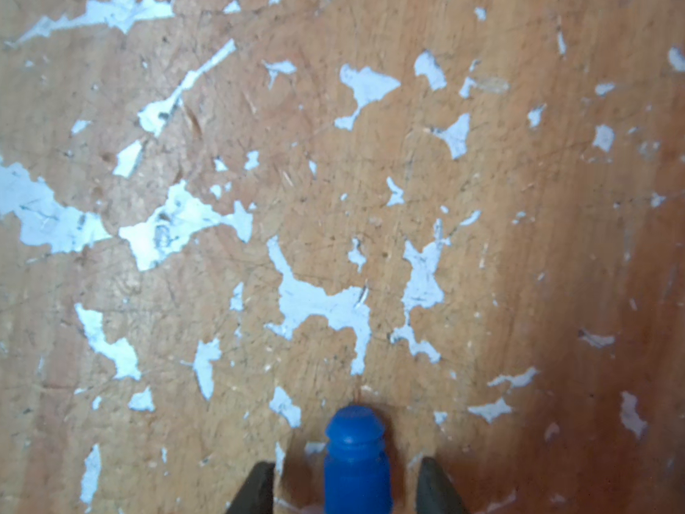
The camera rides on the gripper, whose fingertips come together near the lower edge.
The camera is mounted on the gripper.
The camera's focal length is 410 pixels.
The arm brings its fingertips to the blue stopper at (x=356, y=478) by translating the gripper 0.002 m to the right, 0.004 m up and 0.002 m back.
